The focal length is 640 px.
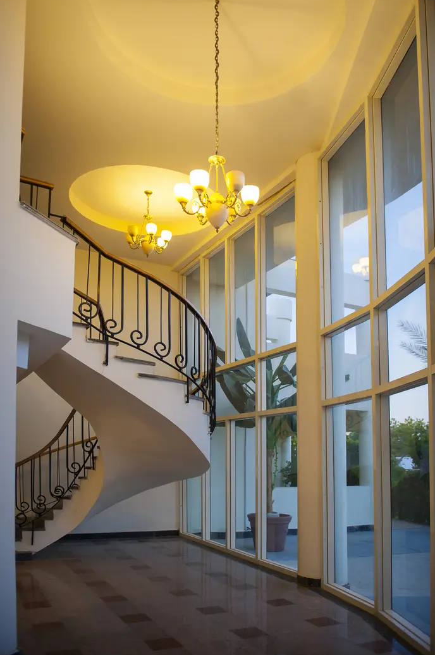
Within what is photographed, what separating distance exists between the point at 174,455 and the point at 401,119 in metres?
4.51

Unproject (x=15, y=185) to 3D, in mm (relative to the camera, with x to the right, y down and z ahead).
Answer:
(-1436, -1012, 4553)

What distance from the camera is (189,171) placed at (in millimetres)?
7863

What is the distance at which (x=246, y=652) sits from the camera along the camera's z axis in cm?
461

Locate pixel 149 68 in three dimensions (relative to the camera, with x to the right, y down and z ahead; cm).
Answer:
(-64, -246, 607)

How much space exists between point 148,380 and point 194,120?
2.74 m

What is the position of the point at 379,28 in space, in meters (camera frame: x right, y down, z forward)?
(1.29, -2.39, 5.11)

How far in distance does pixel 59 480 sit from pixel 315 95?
6942 millimetres

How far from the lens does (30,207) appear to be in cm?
483

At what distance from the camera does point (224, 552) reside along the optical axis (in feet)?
30.2

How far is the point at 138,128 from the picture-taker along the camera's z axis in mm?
6818

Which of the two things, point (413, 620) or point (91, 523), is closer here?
point (413, 620)

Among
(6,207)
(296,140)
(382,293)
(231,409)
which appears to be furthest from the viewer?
(231,409)

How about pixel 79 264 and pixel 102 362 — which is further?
pixel 79 264

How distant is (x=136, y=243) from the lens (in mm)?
8396

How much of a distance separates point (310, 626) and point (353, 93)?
4.77m

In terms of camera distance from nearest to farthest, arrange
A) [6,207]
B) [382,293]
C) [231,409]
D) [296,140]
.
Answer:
[6,207] → [382,293] → [296,140] → [231,409]

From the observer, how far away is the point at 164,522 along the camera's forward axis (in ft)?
36.4

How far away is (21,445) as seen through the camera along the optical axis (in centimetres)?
1015

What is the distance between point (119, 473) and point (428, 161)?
549cm

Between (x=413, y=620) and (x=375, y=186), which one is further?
(x=375, y=186)

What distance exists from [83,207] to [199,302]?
2.68 m

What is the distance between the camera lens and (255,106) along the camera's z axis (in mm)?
6384
